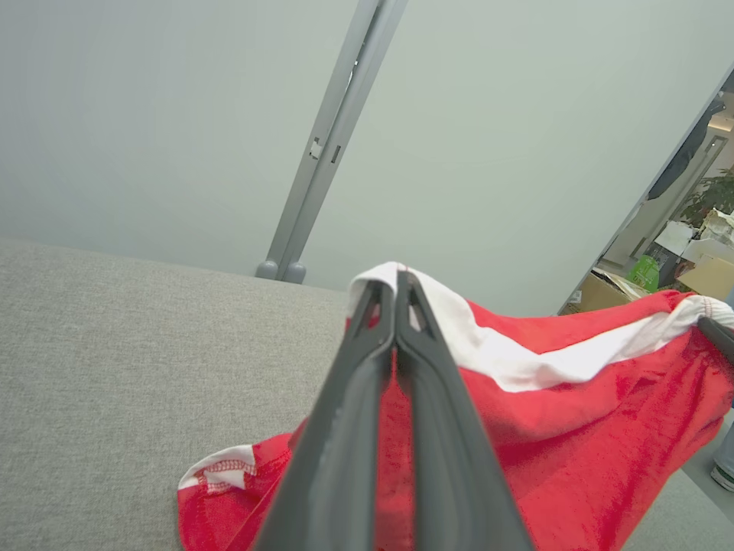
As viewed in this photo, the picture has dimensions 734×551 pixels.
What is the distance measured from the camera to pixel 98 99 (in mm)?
498

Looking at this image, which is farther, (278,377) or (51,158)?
(51,158)

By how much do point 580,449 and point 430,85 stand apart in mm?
648

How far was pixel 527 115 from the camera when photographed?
2.550ft

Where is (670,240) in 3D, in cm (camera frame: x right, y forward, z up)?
(147.5, 172.8, 16.8)

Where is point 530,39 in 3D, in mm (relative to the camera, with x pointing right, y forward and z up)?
(314, 687, 455)

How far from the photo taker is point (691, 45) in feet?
2.781

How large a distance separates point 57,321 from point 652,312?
0.393 metres

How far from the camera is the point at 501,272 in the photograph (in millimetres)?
1016

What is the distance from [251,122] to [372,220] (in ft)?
0.979

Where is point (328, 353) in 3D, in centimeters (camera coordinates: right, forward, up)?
(-3.6, 34.9, -7.2)

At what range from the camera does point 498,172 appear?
2.718 feet

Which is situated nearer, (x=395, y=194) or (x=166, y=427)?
(x=166, y=427)

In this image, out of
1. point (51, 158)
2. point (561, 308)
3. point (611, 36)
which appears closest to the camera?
point (51, 158)

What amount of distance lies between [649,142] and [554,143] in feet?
1.185

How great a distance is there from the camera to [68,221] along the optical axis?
0.563 m

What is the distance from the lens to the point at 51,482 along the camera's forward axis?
0.589 ft

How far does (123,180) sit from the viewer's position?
56.2cm

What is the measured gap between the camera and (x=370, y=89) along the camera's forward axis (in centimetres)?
63.4

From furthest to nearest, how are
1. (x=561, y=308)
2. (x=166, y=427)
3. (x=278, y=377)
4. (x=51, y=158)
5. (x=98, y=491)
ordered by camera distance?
1. (x=561, y=308)
2. (x=51, y=158)
3. (x=278, y=377)
4. (x=166, y=427)
5. (x=98, y=491)

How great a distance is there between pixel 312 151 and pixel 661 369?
0.581m

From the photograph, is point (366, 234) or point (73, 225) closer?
point (73, 225)

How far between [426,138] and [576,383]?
2.065 feet
